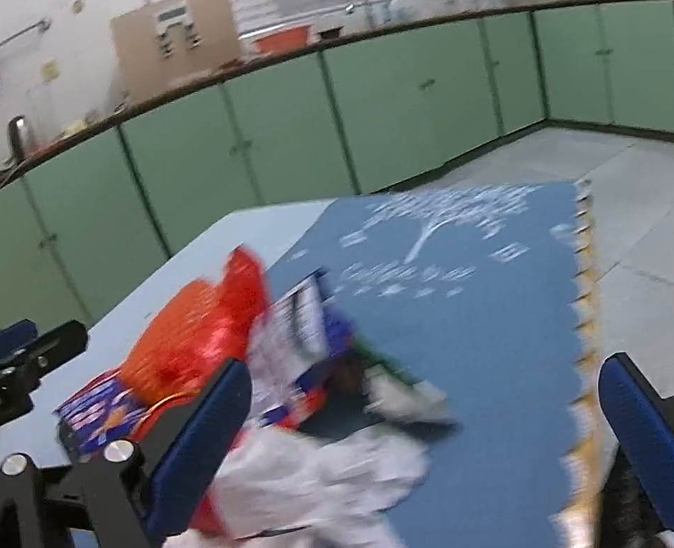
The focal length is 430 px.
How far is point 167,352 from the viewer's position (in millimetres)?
314

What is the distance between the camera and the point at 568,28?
72.47 inches

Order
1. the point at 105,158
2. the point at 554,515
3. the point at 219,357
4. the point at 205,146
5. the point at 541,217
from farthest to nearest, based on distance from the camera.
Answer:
the point at 205,146
the point at 105,158
the point at 541,217
the point at 219,357
the point at 554,515

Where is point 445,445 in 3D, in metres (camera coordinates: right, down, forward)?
(0.057, 0.097, 0.225)

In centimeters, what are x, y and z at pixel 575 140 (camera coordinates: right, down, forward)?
(128.1, -72.4, 201.7)

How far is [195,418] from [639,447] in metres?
0.097

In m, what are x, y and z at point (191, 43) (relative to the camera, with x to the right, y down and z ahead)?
(-0.679, -0.961, 1.625)

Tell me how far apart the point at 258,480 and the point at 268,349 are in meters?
0.113

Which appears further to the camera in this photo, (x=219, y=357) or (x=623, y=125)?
(x=623, y=125)

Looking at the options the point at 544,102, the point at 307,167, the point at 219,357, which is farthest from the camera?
the point at 544,102

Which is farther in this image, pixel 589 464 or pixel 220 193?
pixel 220 193

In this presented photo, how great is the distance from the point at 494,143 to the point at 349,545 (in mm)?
2378

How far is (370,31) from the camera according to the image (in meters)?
1.708

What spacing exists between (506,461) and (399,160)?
74.40 inches

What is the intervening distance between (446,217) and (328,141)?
1.445 meters

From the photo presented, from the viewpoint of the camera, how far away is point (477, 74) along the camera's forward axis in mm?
1998

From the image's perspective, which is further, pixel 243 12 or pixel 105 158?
pixel 243 12

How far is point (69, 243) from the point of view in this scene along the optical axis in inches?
58.06

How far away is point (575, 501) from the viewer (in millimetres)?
169

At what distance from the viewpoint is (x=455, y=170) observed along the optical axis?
6.991ft

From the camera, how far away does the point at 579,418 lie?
20.6 cm

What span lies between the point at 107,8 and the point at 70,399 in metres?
2.094

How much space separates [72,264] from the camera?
1505mm
